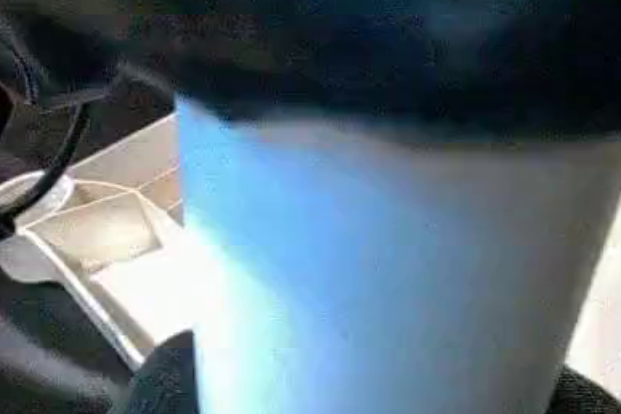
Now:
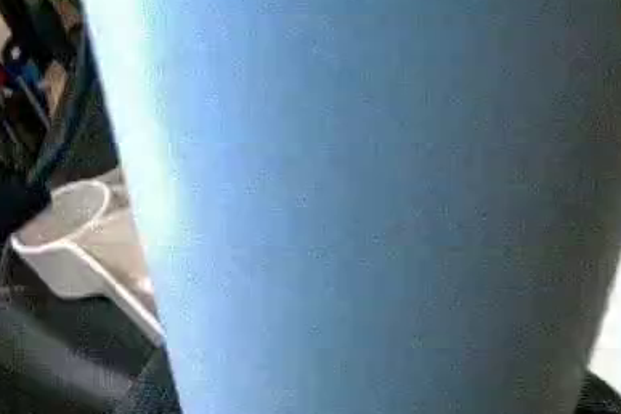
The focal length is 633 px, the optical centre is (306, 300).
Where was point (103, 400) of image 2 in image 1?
[49, 387]
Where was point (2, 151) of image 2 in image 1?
out of view
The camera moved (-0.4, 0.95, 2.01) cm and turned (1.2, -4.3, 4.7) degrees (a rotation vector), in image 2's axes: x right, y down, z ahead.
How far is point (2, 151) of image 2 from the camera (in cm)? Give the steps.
Match in image 1: out of view, so can't triangulate
Estimated depth ≈ 87.2 cm
